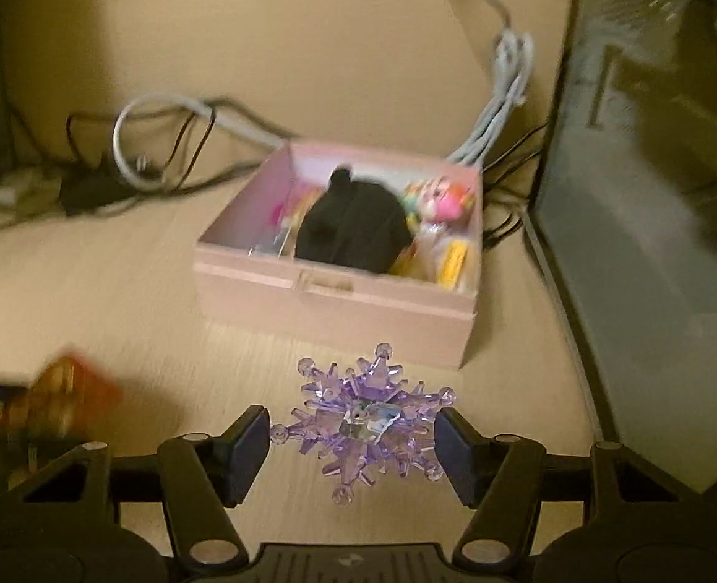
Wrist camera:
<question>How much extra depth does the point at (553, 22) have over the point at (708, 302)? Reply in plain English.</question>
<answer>The additional distance from the camera to the point at (553, 22), beyond the point at (708, 302), is 0.201 meters.</answer>
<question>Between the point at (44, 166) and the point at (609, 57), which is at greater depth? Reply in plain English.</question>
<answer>Ranking the point at (44, 166) and the point at (609, 57) by depth, the farther comes out as the point at (44, 166).</answer>
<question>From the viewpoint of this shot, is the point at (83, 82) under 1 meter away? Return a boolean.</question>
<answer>True</answer>
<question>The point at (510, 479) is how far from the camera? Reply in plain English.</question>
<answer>The depth at the point at (510, 479) is 0.075 meters.</answer>
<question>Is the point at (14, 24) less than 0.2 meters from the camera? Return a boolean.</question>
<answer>False</answer>
